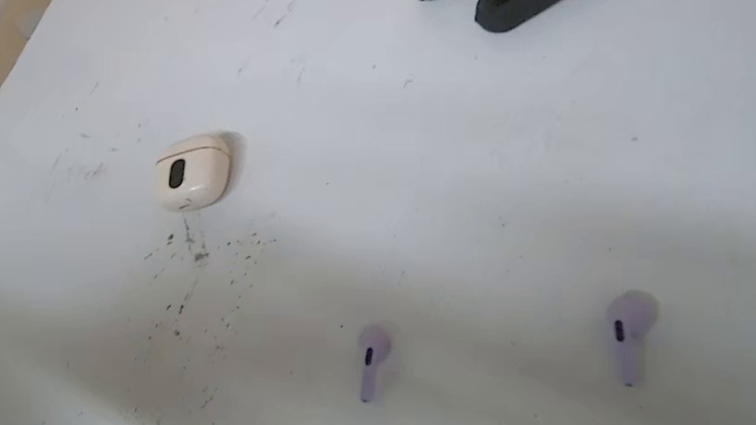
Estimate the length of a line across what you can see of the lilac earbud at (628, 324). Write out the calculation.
Actual size: about 3.0 cm
Endpoints: (617, 367), (638, 291)
Size in the image = sqrt((638 - 617)^2 + (367 - 291)^2) = 79 px
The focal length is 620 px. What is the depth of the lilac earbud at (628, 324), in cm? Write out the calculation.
Depth = focal length * actual size / size in the image = 620 * 3.0 / 79 = 23.5 cm
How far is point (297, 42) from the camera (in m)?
0.426
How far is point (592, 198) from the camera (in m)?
0.286
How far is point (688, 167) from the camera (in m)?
0.272
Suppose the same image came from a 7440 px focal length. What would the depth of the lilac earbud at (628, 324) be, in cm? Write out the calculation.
Depth = focal length * actual size / size in the image = 7440 * 3.0 / 79 = 282.5 cm
